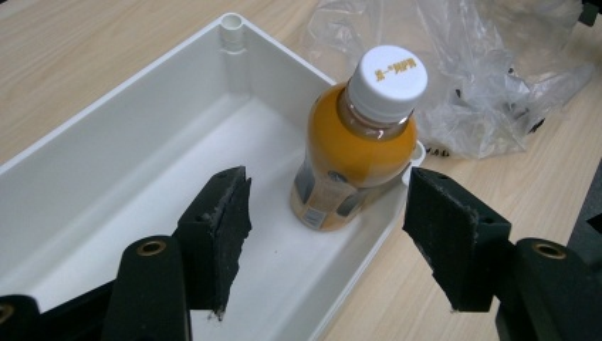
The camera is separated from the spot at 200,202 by 3 inches.
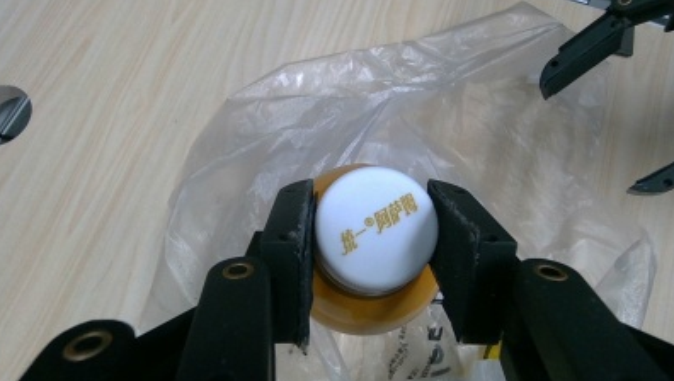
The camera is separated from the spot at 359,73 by 10 inches.
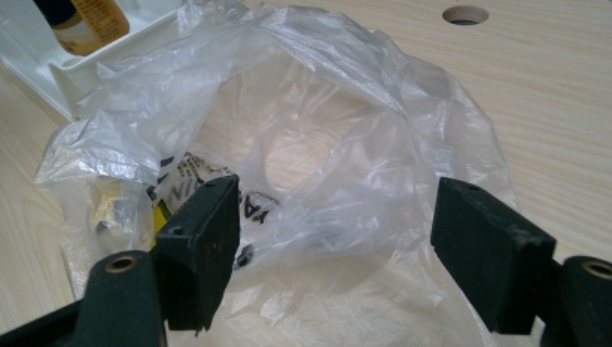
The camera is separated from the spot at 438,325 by 7 inches.
